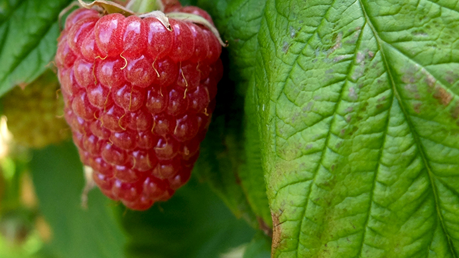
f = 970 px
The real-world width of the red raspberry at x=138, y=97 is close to 1.8 cm.
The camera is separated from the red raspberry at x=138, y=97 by 11.8 cm.
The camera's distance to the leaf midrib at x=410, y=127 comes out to 10.1 cm.
